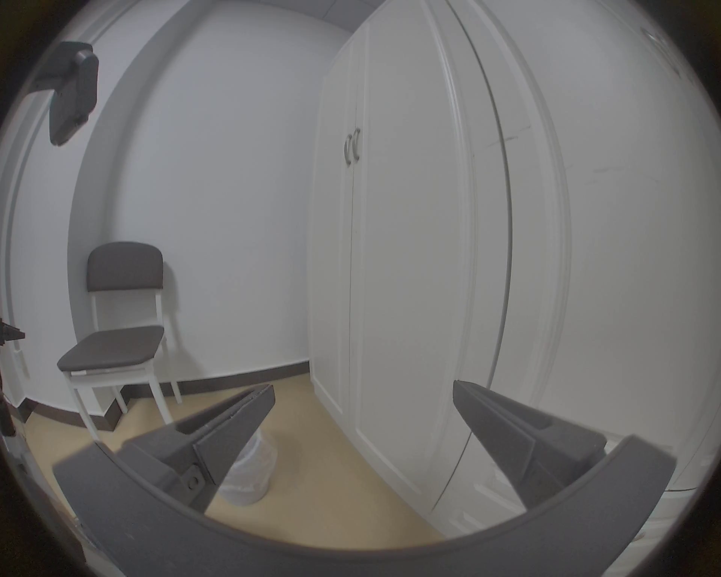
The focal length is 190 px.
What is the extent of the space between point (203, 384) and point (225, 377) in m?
0.131

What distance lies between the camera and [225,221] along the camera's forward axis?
0.809 m

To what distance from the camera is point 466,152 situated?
0.783ft

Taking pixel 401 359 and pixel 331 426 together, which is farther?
pixel 331 426

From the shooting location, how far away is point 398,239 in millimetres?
386

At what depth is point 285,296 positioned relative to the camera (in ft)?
3.404

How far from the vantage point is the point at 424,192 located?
0.320 meters

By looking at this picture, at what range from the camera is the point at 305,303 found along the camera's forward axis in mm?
1109

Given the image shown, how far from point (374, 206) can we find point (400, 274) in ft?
0.596

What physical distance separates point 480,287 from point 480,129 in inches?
9.55

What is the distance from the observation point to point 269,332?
1006 mm

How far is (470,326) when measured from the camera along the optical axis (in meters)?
0.267

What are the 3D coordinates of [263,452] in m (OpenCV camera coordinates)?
(-0.262, 0.440, 0.391)

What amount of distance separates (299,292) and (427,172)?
0.930 meters

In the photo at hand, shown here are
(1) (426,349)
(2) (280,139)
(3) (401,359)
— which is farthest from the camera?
(2) (280,139)

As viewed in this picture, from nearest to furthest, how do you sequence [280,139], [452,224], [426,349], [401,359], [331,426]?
1. [452,224]
2. [426,349]
3. [401,359]
4. [331,426]
5. [280,139]

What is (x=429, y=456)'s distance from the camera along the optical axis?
327 millimetres

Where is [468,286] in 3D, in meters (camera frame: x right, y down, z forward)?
(0.161, -0.004, 0.268)

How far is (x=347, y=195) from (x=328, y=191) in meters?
0.153

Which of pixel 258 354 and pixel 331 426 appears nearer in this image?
pixel 331 426

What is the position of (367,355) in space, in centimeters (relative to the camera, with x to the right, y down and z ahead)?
(1.9, 17.4, 49.6)

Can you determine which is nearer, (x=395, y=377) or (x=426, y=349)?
(x=426, y=349)

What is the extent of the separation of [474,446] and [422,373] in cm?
16.5
